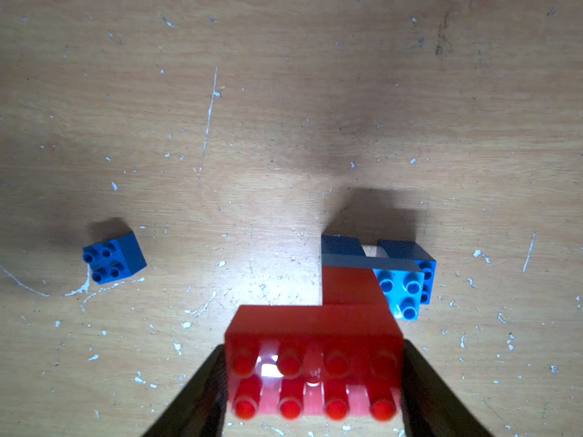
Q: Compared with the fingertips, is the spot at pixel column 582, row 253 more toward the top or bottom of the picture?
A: top
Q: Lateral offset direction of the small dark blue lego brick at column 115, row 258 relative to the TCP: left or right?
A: left
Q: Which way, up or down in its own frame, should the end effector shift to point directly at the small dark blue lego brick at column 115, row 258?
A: down
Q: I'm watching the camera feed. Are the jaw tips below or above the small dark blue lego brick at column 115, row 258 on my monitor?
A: below
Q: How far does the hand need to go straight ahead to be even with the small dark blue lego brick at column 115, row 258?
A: 3.9 in
